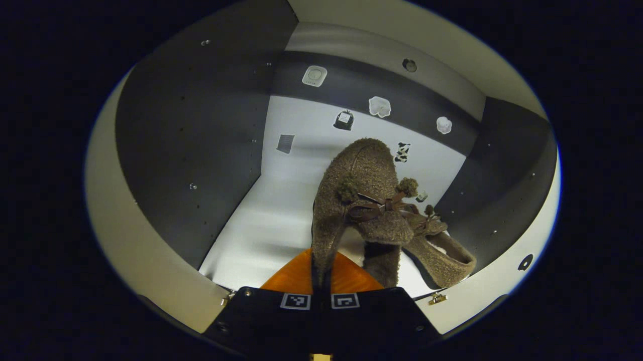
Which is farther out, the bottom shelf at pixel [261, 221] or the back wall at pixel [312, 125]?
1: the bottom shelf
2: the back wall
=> 2
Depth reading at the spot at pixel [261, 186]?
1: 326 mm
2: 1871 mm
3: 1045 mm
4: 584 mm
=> 1
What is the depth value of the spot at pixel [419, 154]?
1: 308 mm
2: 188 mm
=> 1
